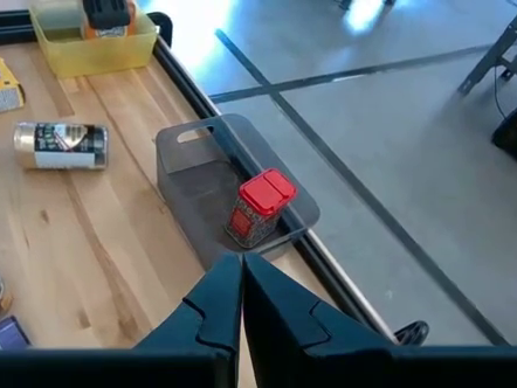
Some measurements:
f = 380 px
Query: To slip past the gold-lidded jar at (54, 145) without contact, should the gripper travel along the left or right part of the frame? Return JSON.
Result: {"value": "right"}
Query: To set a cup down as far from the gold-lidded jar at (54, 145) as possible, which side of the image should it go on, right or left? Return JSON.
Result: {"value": "right"}
